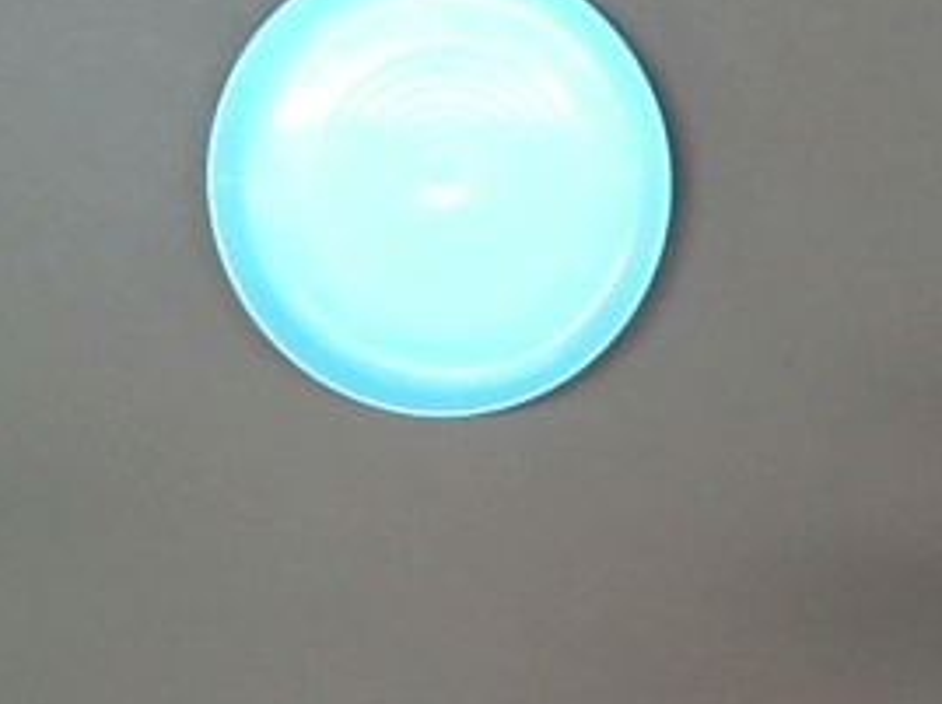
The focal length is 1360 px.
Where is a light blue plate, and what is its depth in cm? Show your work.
Location: (435, 159)
Edge pixels: (208, 182), (670, 182)
Size in the image = 670 - 208 = 462 px
Physical size ≈ 18.6 cm
Depth = focal length * physical size / size in the image = 1360 * 18.6 / 462 = 54.8 cm
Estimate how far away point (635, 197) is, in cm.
54.4
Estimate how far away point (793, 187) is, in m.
0.55
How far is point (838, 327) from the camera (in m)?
0.56
